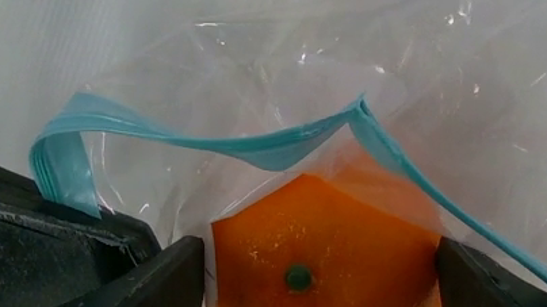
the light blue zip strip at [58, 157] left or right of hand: Left
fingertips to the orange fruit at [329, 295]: 1.7 cm
